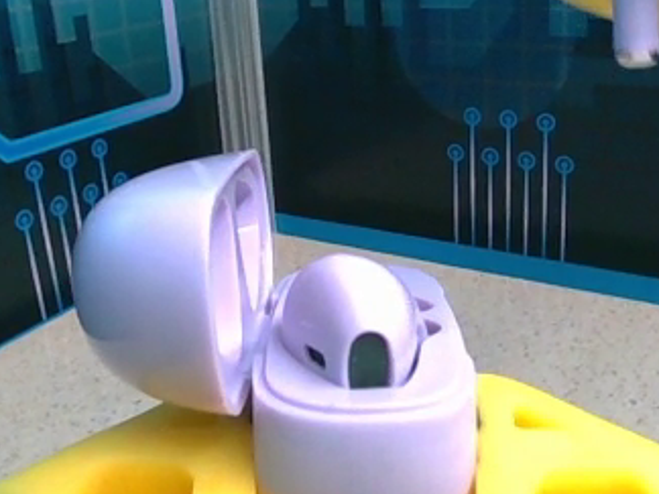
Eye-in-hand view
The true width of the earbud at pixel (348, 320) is 13 millimeters.
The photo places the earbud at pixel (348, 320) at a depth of 66 millimeters.
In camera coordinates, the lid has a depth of 66 millimeters.
